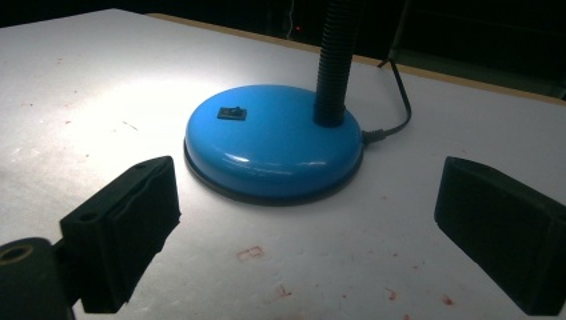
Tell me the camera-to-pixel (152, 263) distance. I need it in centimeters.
15.1
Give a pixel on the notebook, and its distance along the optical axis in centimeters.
Notebook not found
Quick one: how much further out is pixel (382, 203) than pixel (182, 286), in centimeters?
5.4
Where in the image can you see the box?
No box visible
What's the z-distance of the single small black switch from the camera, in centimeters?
22.6
